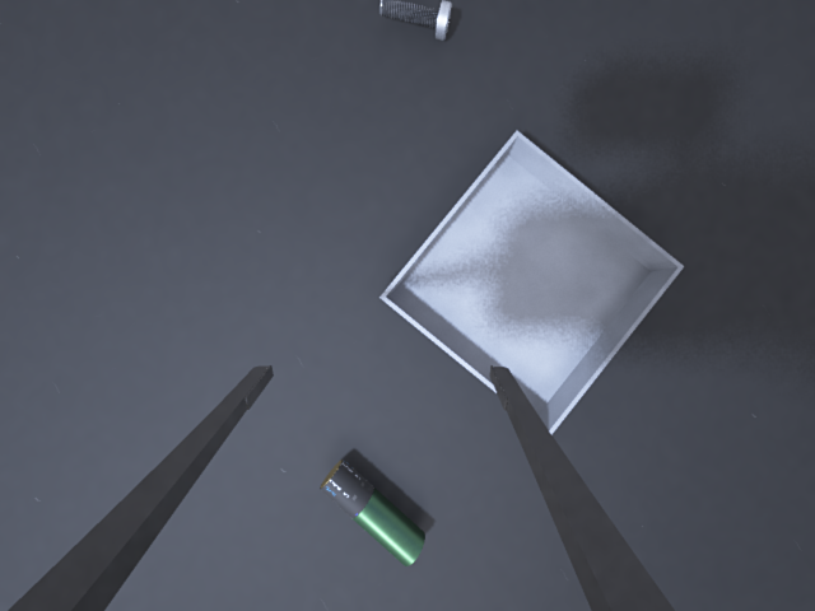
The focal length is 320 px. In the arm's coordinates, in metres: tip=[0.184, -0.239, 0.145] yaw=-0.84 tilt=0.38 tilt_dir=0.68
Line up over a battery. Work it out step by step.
Battery: pixel (373, 513)
Spot straight below the gripper: (390, 344)
Gap right in the image ≈ -0.010 m
Gap up in the image ≈ -0.098 m
Image right, in the arm's axes = (cos(yaw), sin(yaw)) = (cos(-0.84), sin(-0.84)) = (0.667, -0.745)
Image up, in the arm's axes = (-sin(yaw), cos(yaw)) = (0.745, 0.667)
Move = gap right × image right + gap up × image up = -0.010 × (0.667, -0.745) + (-0.098) × (0.745, 0.667) = (-0.080, -0.058) m
Goal = tip + move = (0.184, -0.239) + (-0.080, -0.058) = (0.104, -0.297) m
Distance to move = √((-0.080)² + (-0.058)²) = 0.099 m
Lined up already (within 0.02 m)? 0.099 ≥ 0.02, so no
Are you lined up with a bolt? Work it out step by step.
Bolt: pixel (419, 14)
Spot straight below the gripper: (390, 344)
Gap right in the image ≈ 0.019 m
Gap up in the image ≈ 0.214 m
Image right, in the arm's axes = (cos(yaw), sin(yaw)) = (cos(-0.84), sin(-0.84)) = (0.667, -0.745)
Image up, in the arm's axes = (-sin(yaw), cos(yaw)) = (0.745, 0.667)
Move = gap right × image right + gap up × image up = 0.019 × (0.667, -0.745) + 0.214 × (0.745, 0.667) = (0.172, 0.129) m
Goal = tip + move = (0.184, -0.239) + (0.172, 0.129) = (0.356, -0.110) m
Distance to move = √(0.172² + 0.129²) = 0.215 m
Lined up (within 0.02 m)? 0.215 ≥ 0.02, so no
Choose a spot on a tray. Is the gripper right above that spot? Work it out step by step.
Tray: pixel (532, 279)
Spot straight below the gripper: (390, 344)
Gap right in the image ≈ 0.095 m
Gap up in the image ≈ 0.044 m
Image right, in the arm's axes = (cos(yaw), sin(yaw)) = (cos(-0.84), sin(-0.84)) = (0.667, -0.745)
Image up, in the arm's axes = (-sin(yaw), cos(yaw)) = (0.745, 0.667)
Move = gap right × image right + gap up × image up = 0.095 × (0.667, -0.745) + 0.044 × (0.745, 0.667) = (0.096, -0.041) m
Goal = tip + move = (0.184, -0.239) + (0.096, -0.041) = (0.280, -0.280) m
Distance to move = √(0.096² + (-0.041)²) = 0.104 m
Lined up (within 0.02 m)? 0.104 ≥ 0.02, so no
